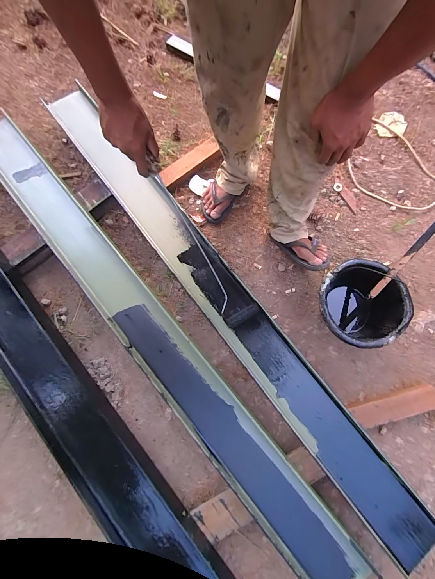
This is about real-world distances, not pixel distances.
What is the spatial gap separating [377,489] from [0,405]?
1.123 m

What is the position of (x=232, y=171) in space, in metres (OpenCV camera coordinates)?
(0.053, -0.376, 0.832)

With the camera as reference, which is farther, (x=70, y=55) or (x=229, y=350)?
(x=70, y=55)

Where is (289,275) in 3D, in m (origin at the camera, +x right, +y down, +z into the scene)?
(0.261, -0.049, 0.897)

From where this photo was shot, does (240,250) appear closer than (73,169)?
Yes

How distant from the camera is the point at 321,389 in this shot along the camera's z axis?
73.0 centimetres

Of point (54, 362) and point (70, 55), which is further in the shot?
point (70, 55)

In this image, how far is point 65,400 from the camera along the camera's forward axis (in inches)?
31.07

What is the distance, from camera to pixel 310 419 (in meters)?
0.713

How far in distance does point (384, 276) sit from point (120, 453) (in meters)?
0.924

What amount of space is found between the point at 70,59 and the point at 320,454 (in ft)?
5.788

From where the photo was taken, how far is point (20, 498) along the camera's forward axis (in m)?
0.814

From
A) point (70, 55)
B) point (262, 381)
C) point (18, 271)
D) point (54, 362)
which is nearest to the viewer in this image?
point (262, 381)

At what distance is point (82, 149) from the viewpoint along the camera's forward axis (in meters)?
0.929

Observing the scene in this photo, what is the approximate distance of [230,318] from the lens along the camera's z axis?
0.768 meters

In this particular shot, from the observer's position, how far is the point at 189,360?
760 mm

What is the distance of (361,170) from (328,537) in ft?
3.833

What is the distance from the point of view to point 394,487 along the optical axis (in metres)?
0.664

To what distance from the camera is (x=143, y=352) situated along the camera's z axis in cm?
77.0

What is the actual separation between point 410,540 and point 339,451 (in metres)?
0.272

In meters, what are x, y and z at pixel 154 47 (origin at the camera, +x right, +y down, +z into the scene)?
(-0.269, -1.060, 1.167)

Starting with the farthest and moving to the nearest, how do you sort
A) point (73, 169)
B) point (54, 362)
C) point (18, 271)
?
point (73, 169) → point (18, 271) → point (54, 362)

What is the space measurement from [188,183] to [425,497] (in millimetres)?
1272
